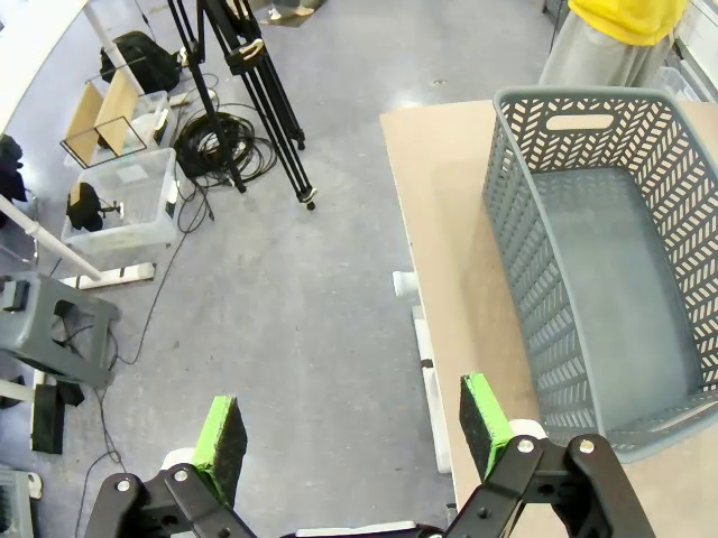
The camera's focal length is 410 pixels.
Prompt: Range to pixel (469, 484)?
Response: 30.6 cm.

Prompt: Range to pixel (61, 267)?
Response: 154.8 cm.

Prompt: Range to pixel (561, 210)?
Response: 39.4 cm.

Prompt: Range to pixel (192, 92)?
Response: 185.1 cm.

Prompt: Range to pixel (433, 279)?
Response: 38.3 cm.

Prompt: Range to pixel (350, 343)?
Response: 126.3 cm.

